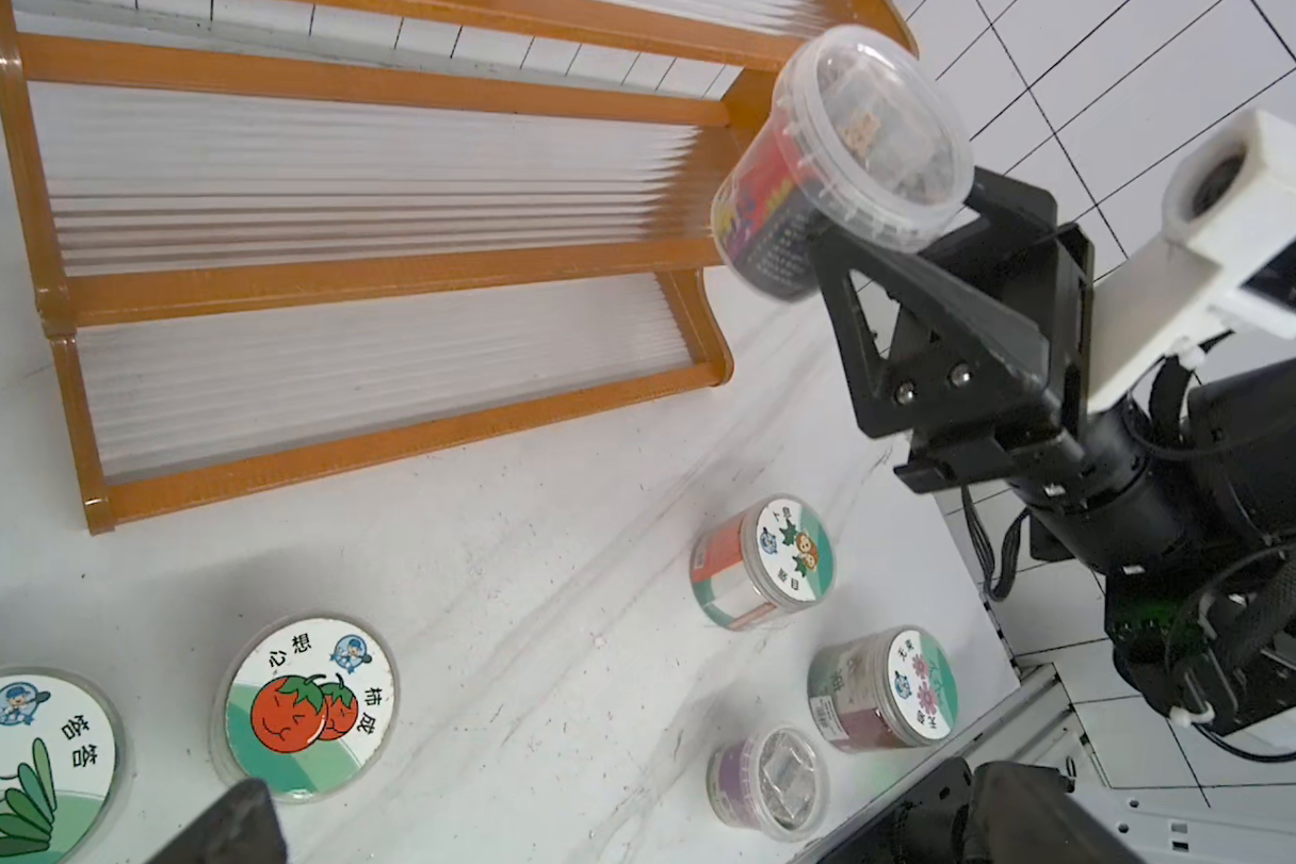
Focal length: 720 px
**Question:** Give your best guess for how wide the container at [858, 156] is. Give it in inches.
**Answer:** 2.5 in

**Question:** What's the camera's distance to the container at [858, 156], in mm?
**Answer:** 241 mm

